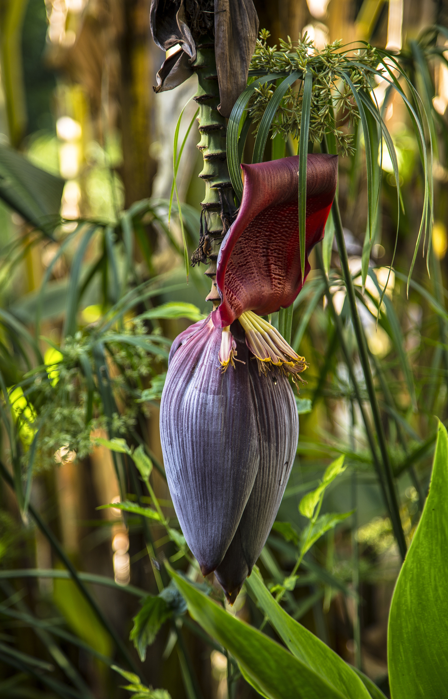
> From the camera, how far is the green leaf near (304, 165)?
Measured from the camera, the green leaf near (304, 165) is 52.5 cm away.
